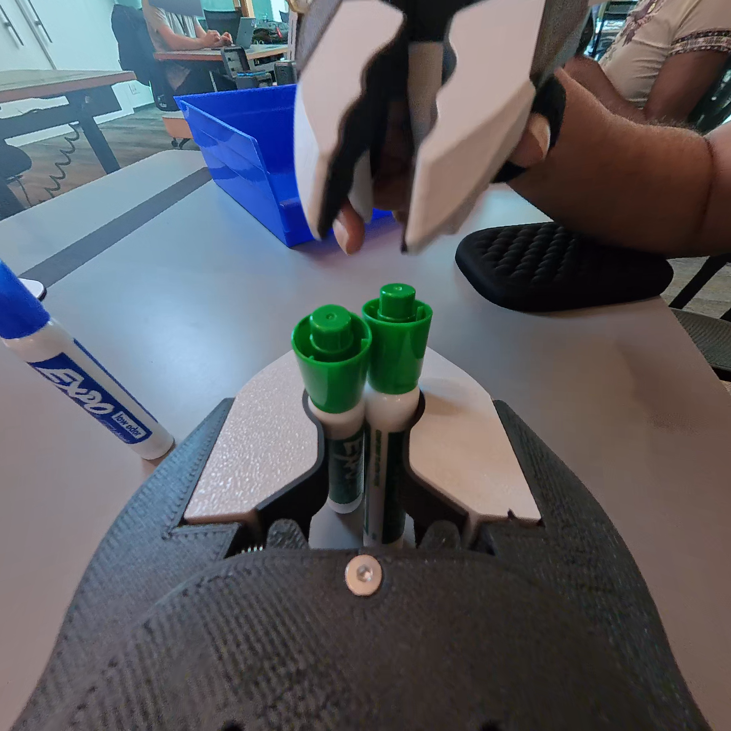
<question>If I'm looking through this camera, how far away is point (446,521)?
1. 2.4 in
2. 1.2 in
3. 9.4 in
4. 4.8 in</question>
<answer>1. 2.4 in</answer>
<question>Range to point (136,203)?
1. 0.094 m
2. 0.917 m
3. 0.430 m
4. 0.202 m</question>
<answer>3. 0.430 m</answer>
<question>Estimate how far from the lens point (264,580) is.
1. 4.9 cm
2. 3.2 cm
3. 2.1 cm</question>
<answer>1. 4.9 cm</answer>
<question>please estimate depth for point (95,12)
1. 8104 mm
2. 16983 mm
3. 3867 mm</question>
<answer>3. 3867 mm</answer>
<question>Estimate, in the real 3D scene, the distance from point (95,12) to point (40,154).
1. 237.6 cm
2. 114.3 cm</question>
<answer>1. 237.6 cm</answer>
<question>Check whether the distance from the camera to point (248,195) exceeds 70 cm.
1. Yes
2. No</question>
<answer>2. No</answer>
